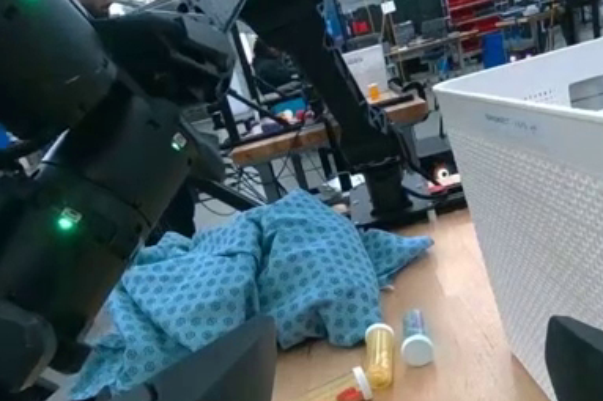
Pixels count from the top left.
the cloth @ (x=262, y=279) L/R of the gripper: Left.
approach-axis distance from the fingertips to the cloth: 37.0 cm.
